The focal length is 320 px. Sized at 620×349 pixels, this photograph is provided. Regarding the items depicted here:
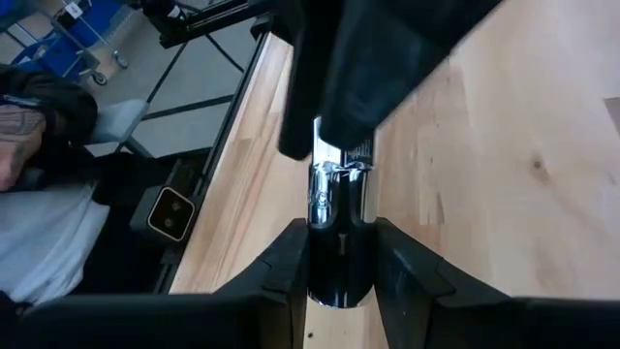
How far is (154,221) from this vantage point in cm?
28.7

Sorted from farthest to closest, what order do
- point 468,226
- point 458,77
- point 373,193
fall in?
1. point 458,77
2. point 468,226
3. point 373,193

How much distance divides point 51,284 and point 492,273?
0.636m

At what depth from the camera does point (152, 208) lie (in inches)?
11.35

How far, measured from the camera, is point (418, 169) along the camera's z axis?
262 millimetres

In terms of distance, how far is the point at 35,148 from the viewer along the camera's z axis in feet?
1.772

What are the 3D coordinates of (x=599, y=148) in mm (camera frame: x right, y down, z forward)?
(200, -19, 215)

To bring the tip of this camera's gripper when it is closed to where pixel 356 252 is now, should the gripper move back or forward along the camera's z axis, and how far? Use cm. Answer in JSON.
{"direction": "back", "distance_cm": 1.9}

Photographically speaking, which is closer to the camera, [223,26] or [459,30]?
[459,30]

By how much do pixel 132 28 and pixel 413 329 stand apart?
4314 millimetres

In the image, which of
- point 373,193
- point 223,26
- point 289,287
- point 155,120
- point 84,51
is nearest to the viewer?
point 289,287

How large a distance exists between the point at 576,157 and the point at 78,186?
0.746 meters

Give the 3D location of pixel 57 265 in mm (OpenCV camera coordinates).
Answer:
(-425, 149, 519)

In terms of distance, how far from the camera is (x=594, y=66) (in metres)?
0.251

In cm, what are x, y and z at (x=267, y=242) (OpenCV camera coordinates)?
(-3.9, 6.0, 28.1)

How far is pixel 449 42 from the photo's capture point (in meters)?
0.075

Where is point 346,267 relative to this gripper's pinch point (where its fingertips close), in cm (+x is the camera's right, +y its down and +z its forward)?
(0.0, 0.8, -1.9)

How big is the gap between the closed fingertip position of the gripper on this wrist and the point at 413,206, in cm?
15.3

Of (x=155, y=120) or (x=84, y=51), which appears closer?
(x=155, y=120)

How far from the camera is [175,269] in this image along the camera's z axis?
30.5 centimetres

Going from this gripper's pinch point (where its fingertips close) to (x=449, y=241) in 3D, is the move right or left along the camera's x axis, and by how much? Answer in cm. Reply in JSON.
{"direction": "right", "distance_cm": 8.7}

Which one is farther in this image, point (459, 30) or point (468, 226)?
point (468, 226)

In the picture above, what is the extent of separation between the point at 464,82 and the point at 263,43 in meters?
0.328

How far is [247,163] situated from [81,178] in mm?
466

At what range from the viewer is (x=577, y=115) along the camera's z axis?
23.3 centimetres

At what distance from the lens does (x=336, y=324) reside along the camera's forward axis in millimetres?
219

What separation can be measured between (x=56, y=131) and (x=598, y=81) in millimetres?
776
